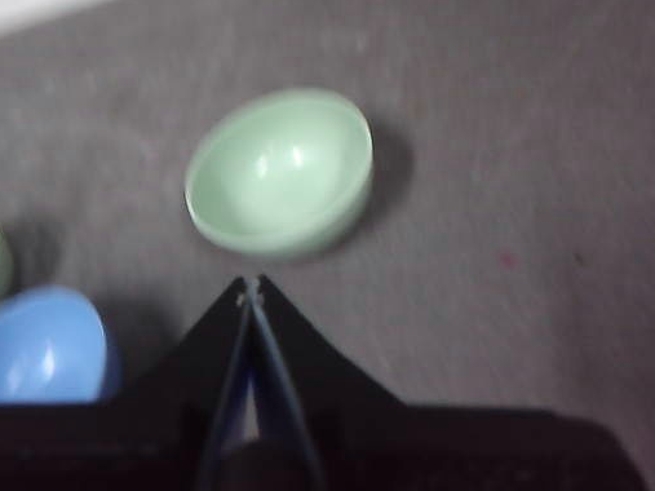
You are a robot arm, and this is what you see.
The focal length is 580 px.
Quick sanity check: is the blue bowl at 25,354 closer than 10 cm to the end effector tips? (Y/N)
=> N
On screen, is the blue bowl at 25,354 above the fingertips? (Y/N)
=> N
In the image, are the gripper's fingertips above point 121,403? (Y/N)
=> Y
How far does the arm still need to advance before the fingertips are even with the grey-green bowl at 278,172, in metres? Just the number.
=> 0.296
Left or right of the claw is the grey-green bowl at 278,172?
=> right
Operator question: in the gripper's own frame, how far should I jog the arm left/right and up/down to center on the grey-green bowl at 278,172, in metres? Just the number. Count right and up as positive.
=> (0.021, -0.082)
